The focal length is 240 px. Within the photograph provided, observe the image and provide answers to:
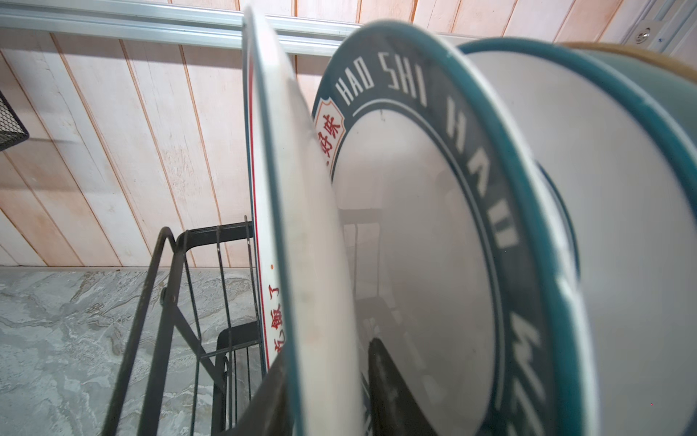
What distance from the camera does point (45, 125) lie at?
339 millimetres

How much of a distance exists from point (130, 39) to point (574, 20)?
50.9 centimetres

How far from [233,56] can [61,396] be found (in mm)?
467

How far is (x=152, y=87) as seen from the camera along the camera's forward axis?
1.052 ft

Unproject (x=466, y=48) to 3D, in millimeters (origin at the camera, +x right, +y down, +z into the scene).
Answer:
(61, -70, 110)

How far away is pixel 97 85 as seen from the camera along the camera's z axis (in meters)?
0.315

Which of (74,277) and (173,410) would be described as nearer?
(173,410)

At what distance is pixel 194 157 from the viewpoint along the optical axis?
0.377 meters

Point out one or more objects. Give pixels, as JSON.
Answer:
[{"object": "end plate", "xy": [294, 227]}]

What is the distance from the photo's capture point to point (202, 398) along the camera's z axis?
326 mm

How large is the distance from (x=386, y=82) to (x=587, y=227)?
3.35 inches

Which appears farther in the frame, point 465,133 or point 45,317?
point 45,317

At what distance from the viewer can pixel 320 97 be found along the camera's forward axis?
147 mm

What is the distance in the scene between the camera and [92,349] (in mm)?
357

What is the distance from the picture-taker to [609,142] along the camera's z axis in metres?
0.071

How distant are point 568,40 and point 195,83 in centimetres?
48.2

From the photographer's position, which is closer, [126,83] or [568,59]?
[568,59]

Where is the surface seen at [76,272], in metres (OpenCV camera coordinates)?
(-0.470, 0.101, 0.448)
